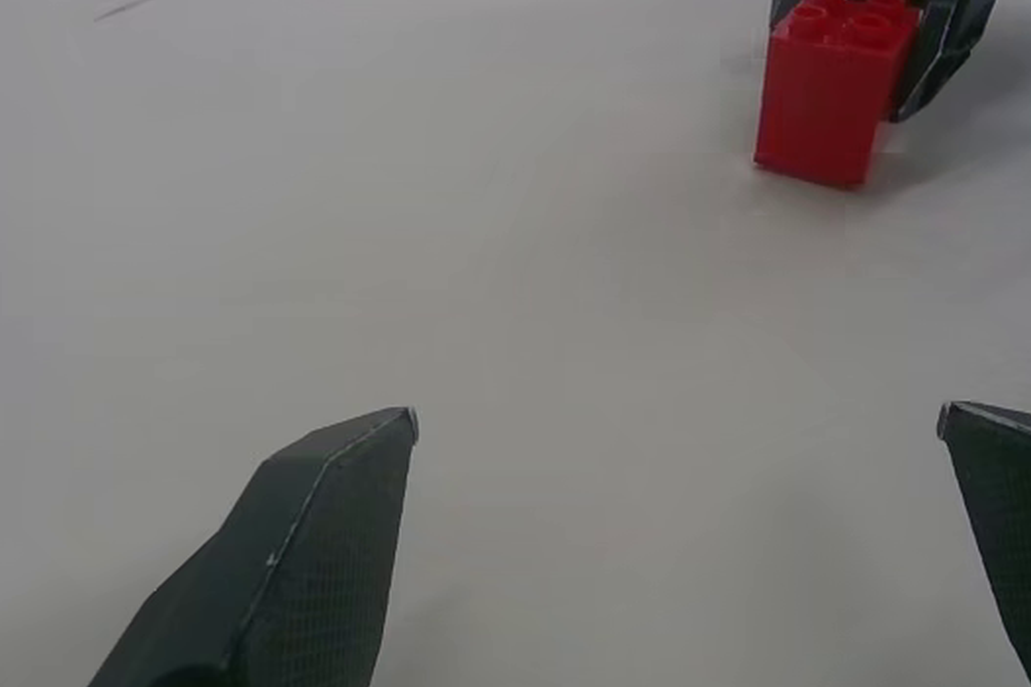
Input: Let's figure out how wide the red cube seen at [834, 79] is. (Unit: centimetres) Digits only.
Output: 3.3
